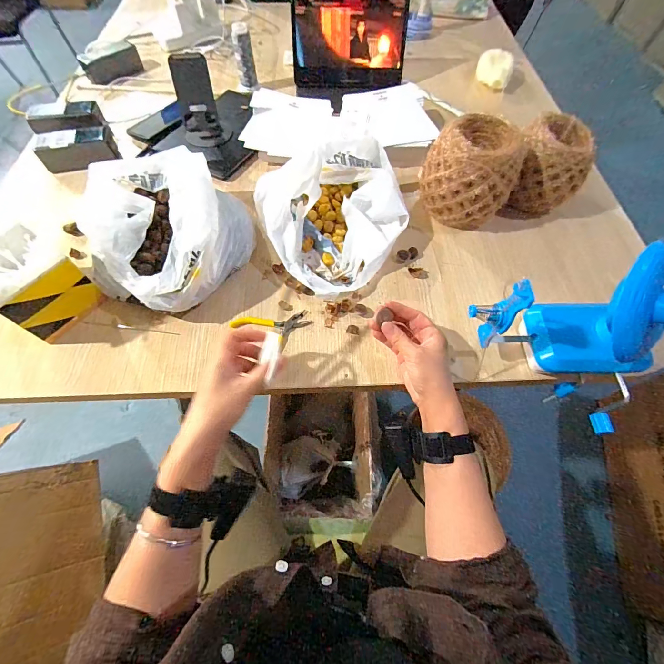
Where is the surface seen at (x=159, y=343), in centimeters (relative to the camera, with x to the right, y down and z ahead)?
(-25.5, 1.7, 50.0)

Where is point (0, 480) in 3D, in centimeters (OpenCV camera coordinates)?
(-70.6, 31.7, 71.9)

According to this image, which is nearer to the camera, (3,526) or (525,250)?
(525,250)

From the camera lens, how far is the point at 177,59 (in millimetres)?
607

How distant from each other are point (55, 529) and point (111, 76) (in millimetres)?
1086

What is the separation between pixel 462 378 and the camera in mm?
479

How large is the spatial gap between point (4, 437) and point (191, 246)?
79.3 centimetres

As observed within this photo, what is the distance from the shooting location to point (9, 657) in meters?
0.607

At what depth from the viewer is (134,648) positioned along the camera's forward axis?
0.937 feet

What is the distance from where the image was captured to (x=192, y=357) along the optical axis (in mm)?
490

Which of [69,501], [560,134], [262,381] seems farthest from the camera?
[69,501]

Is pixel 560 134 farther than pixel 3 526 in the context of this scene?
No

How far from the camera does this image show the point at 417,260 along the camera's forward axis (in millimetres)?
580

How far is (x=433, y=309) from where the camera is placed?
0.535 m

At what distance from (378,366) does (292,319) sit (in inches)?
5.83

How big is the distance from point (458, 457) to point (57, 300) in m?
0.569

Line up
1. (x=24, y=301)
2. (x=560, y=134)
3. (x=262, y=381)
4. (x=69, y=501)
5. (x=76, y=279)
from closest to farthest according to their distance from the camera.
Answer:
(x=262, y=381) < (x=24, y=301) < (x=76, y=279) < (x=560, y=134) < (x=69, y=501)

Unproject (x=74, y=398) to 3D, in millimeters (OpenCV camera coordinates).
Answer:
(-351, 91, 460)

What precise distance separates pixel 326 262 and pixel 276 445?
58.2 cm

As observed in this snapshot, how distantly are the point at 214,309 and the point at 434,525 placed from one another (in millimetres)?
423

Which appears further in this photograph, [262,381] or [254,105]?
[254,105]

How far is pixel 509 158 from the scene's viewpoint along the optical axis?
50.9cm

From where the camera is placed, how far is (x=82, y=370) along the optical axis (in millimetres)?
476
